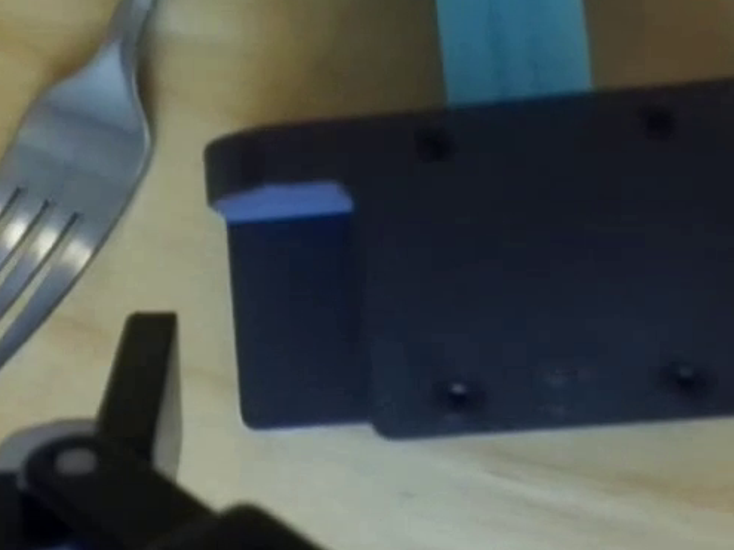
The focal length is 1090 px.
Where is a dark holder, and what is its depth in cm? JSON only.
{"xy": [519, 266], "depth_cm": 14.2}
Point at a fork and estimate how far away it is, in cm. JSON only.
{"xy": [64, 184], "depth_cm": 20.4}
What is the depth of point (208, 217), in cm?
20.1
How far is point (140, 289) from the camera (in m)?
0.200
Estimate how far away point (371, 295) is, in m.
0.144
